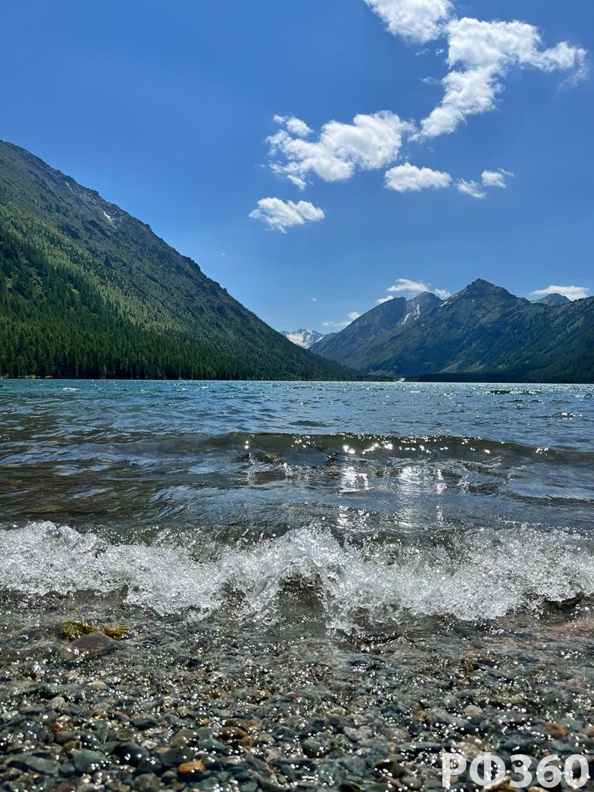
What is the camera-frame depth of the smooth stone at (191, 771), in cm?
318.4
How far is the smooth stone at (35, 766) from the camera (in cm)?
317.2
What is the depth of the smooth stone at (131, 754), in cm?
333.2
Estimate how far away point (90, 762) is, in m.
3.24
